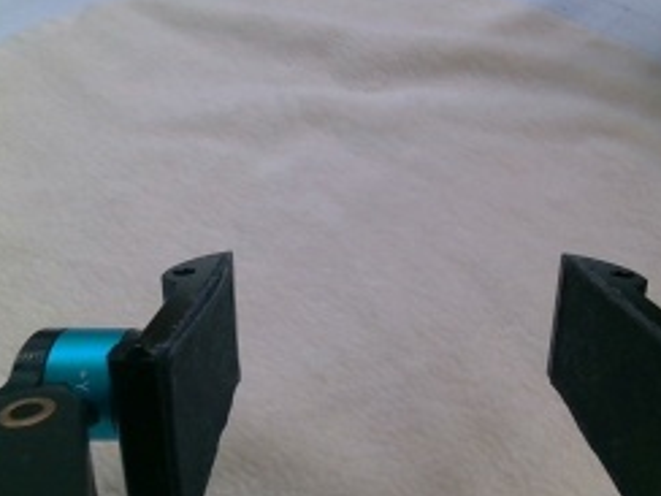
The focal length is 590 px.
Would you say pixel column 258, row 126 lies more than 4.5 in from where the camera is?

Yes.

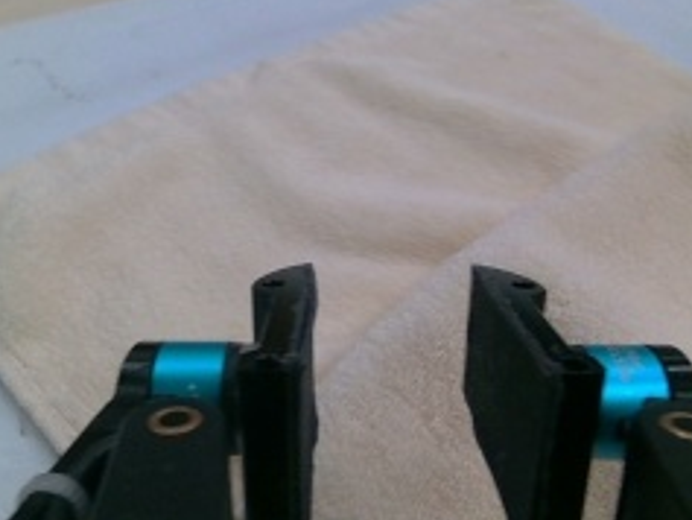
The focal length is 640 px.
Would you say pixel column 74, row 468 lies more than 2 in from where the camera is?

Yes.

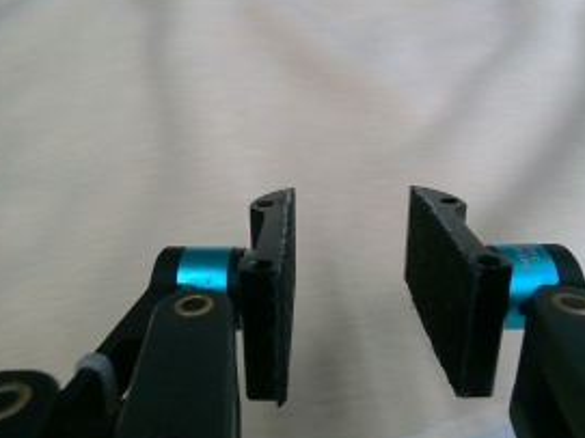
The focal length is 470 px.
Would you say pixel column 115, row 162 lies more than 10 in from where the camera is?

No.

